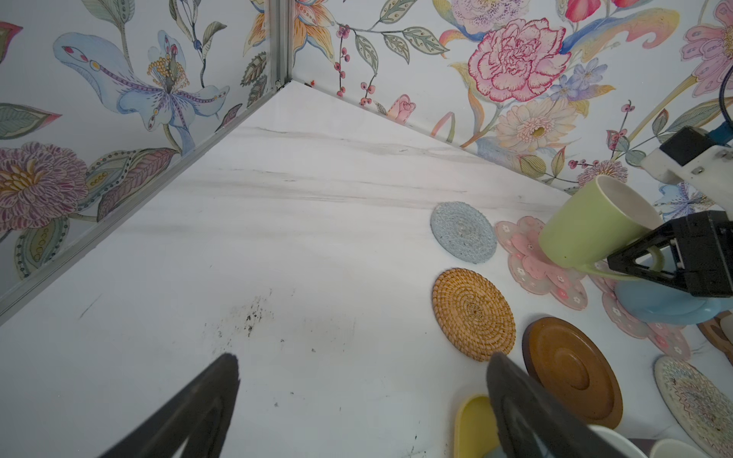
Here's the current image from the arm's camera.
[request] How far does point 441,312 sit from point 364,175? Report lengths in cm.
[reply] 22.6 centimetres.
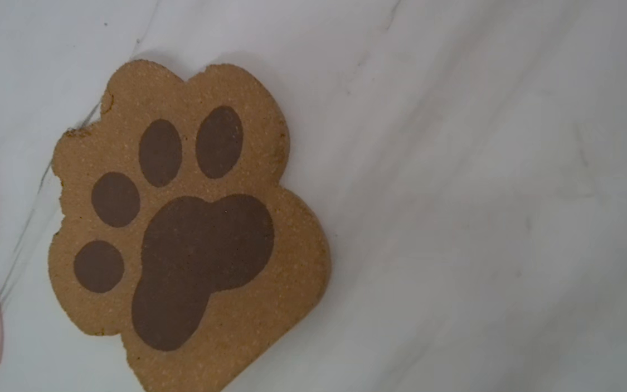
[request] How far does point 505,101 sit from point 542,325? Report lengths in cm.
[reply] 6.4 centimetres.
